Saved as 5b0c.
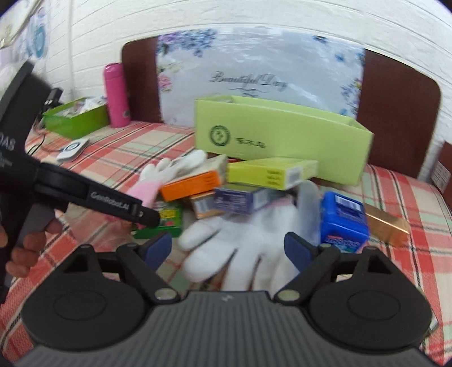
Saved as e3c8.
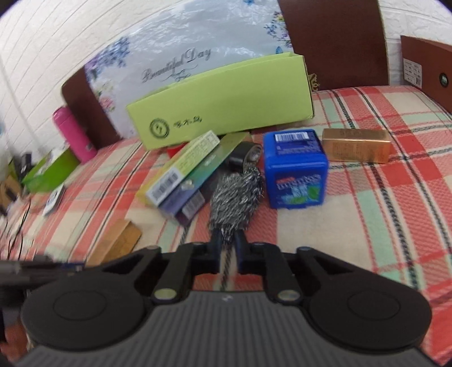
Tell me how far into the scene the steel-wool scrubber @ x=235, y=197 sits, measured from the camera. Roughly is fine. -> 16 cm.
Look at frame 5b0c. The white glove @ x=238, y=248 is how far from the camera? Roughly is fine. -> 19 cm.
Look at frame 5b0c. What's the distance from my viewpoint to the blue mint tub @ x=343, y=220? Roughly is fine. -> 18 cm.
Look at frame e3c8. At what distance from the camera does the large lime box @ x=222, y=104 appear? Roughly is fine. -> 27 cm.
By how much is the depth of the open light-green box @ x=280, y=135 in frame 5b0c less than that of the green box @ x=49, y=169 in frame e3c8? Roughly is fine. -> 15 cm.
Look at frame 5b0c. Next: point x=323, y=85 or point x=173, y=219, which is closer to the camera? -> Point x=173, y=219.
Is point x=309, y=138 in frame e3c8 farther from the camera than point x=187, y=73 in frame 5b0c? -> No.
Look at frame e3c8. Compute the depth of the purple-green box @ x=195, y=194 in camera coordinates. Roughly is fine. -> 22 cm.
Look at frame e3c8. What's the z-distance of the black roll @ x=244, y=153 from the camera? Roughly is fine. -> 23 cm.
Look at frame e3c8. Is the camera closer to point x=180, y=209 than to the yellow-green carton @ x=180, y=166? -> Yes.
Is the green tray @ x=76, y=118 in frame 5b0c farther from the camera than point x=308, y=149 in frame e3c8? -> Yes.
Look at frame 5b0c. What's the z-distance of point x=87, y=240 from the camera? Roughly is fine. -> 21 cm.
